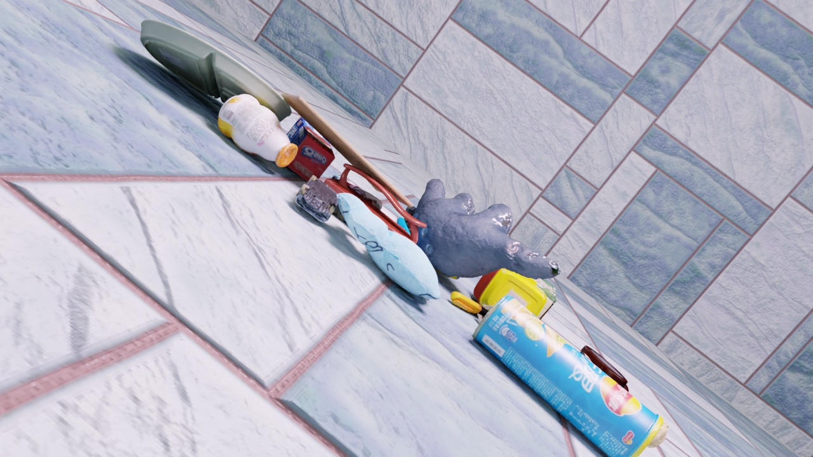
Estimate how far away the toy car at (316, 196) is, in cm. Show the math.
Edges: (301, 186), (334, 211)
True size across the view ≈ 5.1 cm
Size in pixels = √((334 - 301)² + (211 - 186)²) = 41 px
Focal length ≈ 580 px
Distance from the camera = focal length · true size / size in pixels = 580 · 5.1 / 41 = 72.1 cm
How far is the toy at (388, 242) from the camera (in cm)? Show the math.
Edges: (337, 204), (440, 296)
True size across the view ≈ 16.3 cm
Size in pixels = √((440 - 337)² + (296 - 204)²) = 138 px
Distance from the camera = focal length · true size / size in pixels = 580 · 16.3 / 138 = 68.5 cm
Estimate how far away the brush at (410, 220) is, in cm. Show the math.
Edges: (326, 178), (417, 241)
True size across the view ≈ 15.0 cm
Size in pixels = √((417 - 326)² + (241 - 178)²) = 111 px
Distance from the camera = focal length · true size / size in pixels = 580 · 15.0 / 111 = 78.4 cm
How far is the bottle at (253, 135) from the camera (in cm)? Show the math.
Edges: (223, 102), (293, 160)
True size across the view ≈ 11.7 cm
Size in pixels = √((293 - 223)² + (160 - 102)²) = 91 px
Distance from the camera = focal length · true size / size in pixels = 580 · 11.7 / 91 = 74.6 cm
